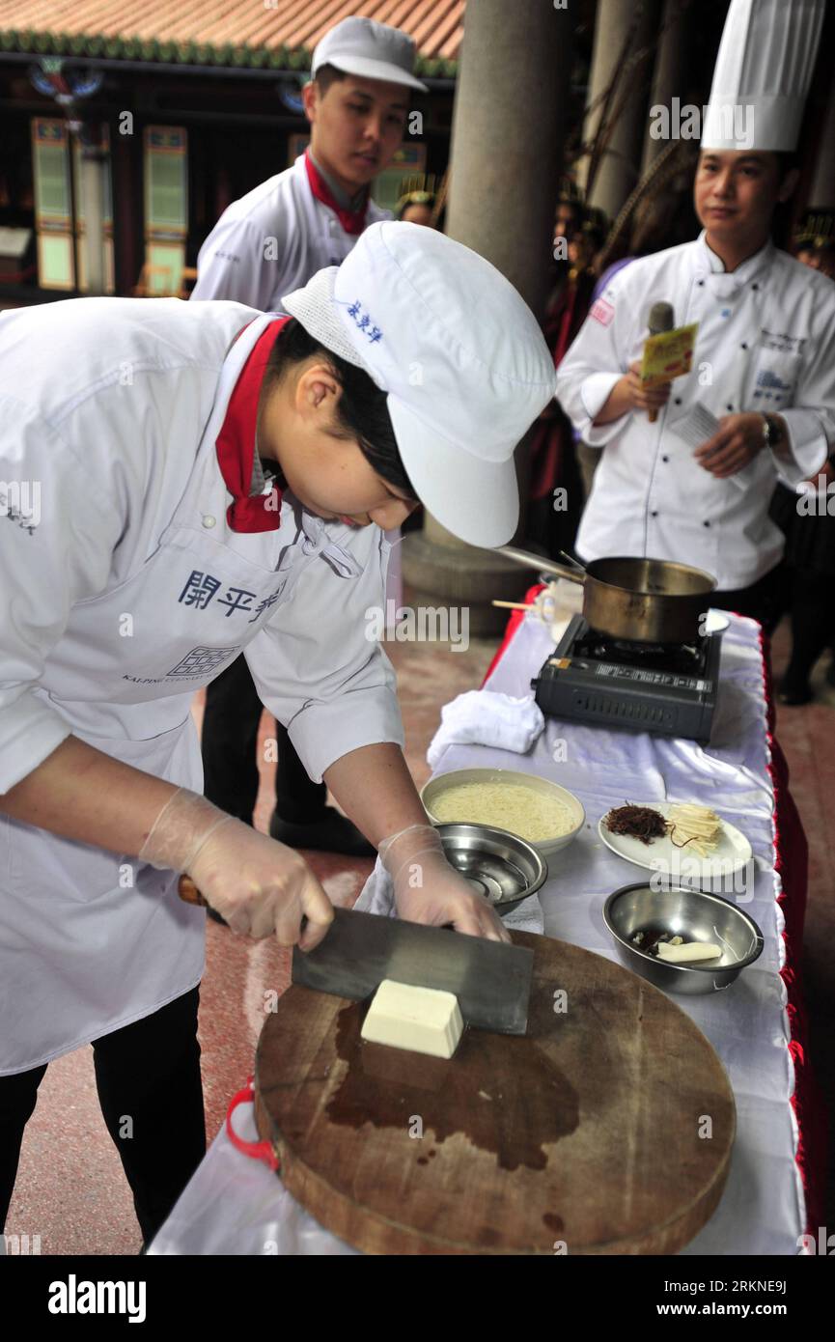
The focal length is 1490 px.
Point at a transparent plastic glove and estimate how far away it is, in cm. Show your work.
Position in the image: (239, 871)
Edge pixels: (158, 815), (325, 932)
Size in the image = √((325 - 158)² + (932 - 815)²) = 204 px
True size ≈ 17.8 cm
Depth = focal length × true size / size in the image = 1490 × 17.8 / 204 = 130.0 cm
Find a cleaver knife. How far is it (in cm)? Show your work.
Position in the image: (415, 965)
Edge pixels: (181, 898), (528, 992)
Size in the image = √((528 - 181)² + (992 - 898)²) = 360 px
True size ≈ 31.7 cm
Depth = focal length × true size / size in the image = 1490 × 31.7 / 360 = 131.2 cm
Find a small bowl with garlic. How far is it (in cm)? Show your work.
Position in the image: (681, 936)
Edge pixels: (603, 915), (759, 957)
Size in the image = √((759 - 603)² + (957 - 915)²) = 162 px
True size ≈ 16.5 cm
Depth = focal length × true size / size in the image = 1490 × 16.5 / 162 = 151.8 cm
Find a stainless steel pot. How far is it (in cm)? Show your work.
Position in the image: (635, 596)
Edge pixels: (498, 550), (703, 612)
Size in the image = √((703 - 498)² + (612 - 550)²) = 214 px
True size ≈ 28.8 cm
Depth = focal length × true size / size in the image = 1490 × 28.8 / 214 = 200.5 cm
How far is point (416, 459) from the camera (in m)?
1.229
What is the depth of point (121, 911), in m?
1.522
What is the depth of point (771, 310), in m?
2.600
